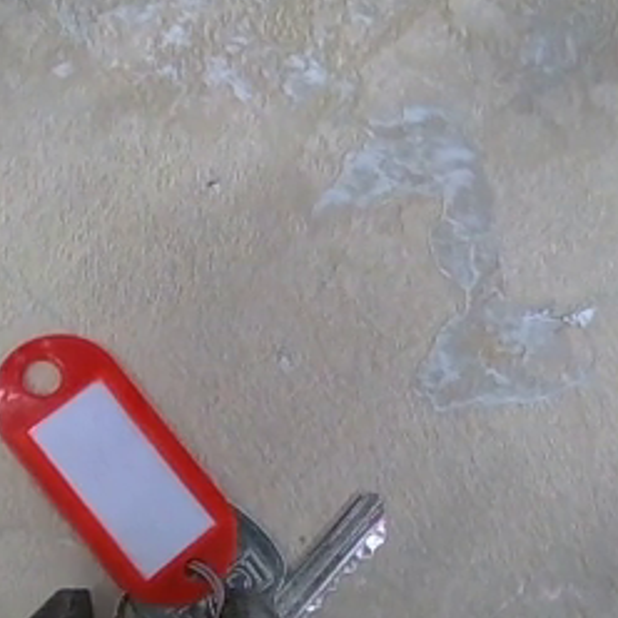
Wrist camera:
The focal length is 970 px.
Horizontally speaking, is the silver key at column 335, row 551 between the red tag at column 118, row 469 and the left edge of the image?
no
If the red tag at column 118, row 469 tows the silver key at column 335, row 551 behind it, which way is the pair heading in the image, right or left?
left
